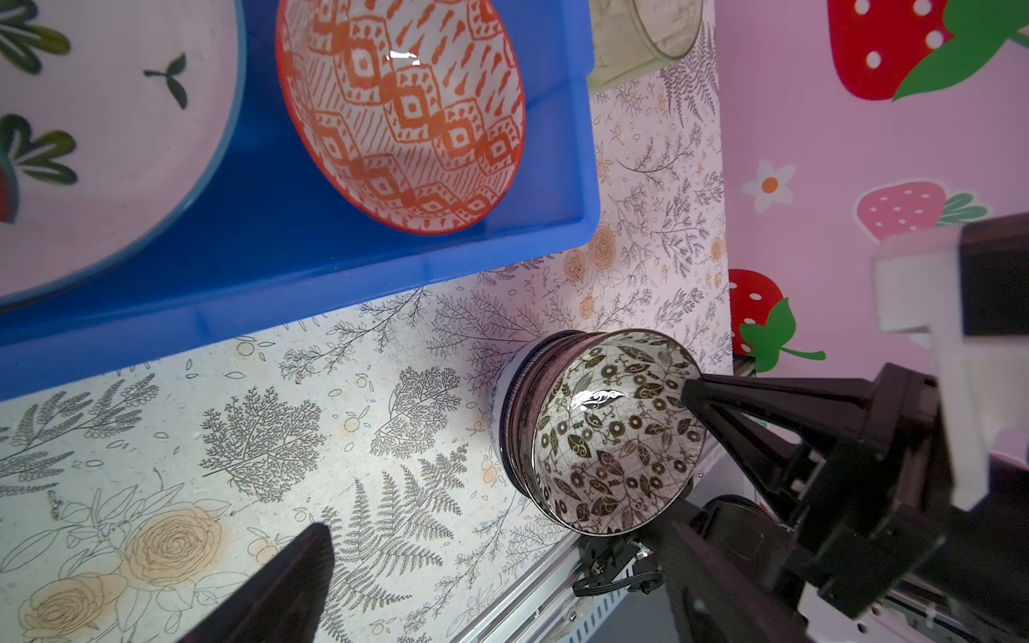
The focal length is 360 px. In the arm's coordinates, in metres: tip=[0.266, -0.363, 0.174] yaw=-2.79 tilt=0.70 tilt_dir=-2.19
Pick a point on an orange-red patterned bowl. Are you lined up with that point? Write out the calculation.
Orange-red patterned bowl: at (398, 74)
Where the gripper would land, going straight down: (347, 402)
Error right in the image ≈ 0.027 m
Error up in the image ≈ 0.178 m
Image right, in the arm's axes = (cos(yaw), sin(yaw)) = (cos(-2.79), sin(-2.79)) = (-0.939, -0.344)
Image up, in the arm's axes = (-sin(yaw), cos(yaw)) = (0.344, -0.939)
Move = error right × image right + error up × image up = 0.027 × (-0.939, -0.344) + 0.178 × (0.344, -0.939) = (0.036, -0.176) m
New position = tip + move = (0.266, -0.363) + (0.036, -0.176) = (0.302, -0.539) m
Length of the move = √(0.036² + (-0.176)²) = 0.180 m
Lined up (within 0.02 m)? 0.180 ≥ 0.02, so no
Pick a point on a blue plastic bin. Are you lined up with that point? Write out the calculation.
Blue plastic bin: at (273, 253)
Where the gripper would land, going straight down: (347, 402)
Error right in the image ≈ -0.035 m
Error up in the image ≈ 0.084 m
Image right, in the arm's axes = (cos(yaw), sin(yaw)) = (cos(-2.79), sin(-2.79)) = (-0.939, -0.344)
Image up, in the arm's axes = (-sin(yaw), cos(yaw)) = (0.344, -0.939)
Move = error right × image right + error up × image up = -0.035 × (-0.939, -0.344) + 0.084 × (0.344, -0.939) = (0.062, -0.067) m
New position = tip + move = (0.266, -0.363) + (0.062, -0.067) = (0.328, -0.430) m
Length of the move = √(0.062² + (-0.067)²) = 0.091 m
Lined up (within 0.02 m)? 0.091 ≥ 0.02, so no
